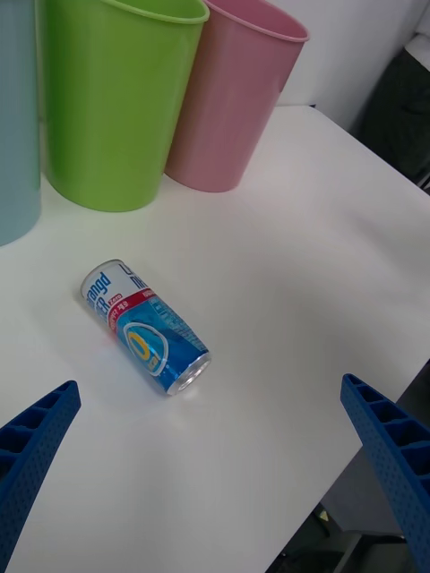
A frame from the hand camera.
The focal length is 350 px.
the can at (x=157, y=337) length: 5.3 in.
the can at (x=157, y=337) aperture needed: 2.1 in.
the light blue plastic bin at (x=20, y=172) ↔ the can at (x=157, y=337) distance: 8.0 in.
